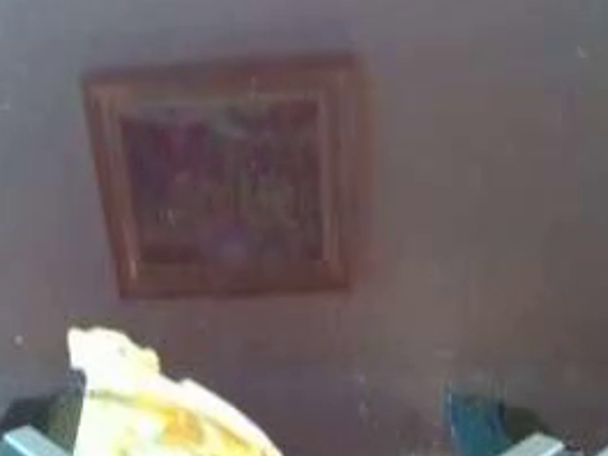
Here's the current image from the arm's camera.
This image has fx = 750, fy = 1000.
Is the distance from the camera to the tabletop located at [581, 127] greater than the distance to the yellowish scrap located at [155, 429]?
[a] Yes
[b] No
[a] Yes
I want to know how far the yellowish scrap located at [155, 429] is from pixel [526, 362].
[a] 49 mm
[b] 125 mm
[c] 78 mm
[b] 125 mm
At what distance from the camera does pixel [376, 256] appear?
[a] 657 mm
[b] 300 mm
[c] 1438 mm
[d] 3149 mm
[b] 300 mm
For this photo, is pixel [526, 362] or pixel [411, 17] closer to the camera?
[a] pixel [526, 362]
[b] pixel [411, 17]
[a] pixel [526, 362]
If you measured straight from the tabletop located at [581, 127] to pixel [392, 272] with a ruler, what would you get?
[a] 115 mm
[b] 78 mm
[a] 115 mm
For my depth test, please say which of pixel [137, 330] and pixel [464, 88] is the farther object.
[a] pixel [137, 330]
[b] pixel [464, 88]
[b] pixel [464, 88]
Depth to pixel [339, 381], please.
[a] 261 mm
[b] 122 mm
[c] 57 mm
[a] 261 mm
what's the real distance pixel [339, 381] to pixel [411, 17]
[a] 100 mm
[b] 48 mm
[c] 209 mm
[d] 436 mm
[c] 209 mm
